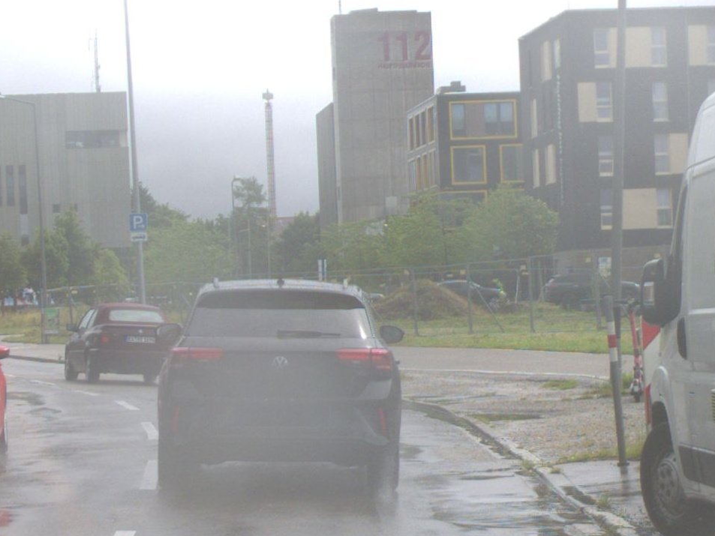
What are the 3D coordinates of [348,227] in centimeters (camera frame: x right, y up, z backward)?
(-6, 28, -1793)

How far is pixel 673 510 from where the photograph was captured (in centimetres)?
1425

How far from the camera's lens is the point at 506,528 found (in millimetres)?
17138

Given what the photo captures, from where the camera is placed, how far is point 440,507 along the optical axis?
1747cm

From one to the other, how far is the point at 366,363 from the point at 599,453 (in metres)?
4.18

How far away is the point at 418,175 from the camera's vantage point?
17.8m

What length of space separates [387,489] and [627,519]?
1.66 metres

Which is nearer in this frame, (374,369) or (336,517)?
(336,517)

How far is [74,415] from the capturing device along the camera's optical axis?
57.7 feet

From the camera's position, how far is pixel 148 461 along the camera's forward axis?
17652mm

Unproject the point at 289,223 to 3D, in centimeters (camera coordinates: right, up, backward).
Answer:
(-47, 31, -1787)

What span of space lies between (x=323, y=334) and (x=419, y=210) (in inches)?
42.7

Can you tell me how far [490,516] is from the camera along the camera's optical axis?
17.6 meters

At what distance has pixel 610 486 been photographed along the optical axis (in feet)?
56.5

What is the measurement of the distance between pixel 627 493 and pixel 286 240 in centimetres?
293

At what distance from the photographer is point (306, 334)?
17761 mm

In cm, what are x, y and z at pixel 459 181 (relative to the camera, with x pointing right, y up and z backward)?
(69, 59, -1756)

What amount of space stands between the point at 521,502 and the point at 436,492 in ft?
1.92

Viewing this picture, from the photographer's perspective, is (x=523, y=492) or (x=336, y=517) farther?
(x=523, y=492)

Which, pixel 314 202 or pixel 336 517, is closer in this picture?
pixel 336 517

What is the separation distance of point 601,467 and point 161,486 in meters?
3.57
